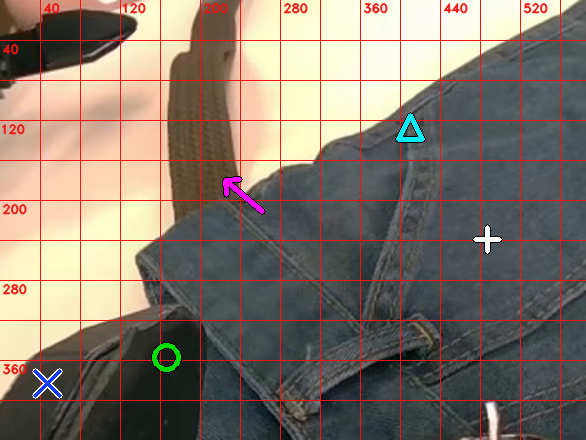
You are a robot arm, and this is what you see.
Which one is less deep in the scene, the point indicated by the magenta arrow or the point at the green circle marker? Between the point indicated by the magenta arrow and the point at the green circle marker, the lens is nearest to the point at the green circle marker.
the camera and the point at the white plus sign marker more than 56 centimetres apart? No.
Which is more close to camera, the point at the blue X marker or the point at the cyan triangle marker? Comparing the point at the blue X marker and the point at the cyan triangle marker, the smaller distance from the camera belongs to the point at the blue X marker.
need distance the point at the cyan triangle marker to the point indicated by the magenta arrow The 3D distance between the point at the cyan triangle marker and the point indicated by the magenta arrow comes to 8.8 centimetres.
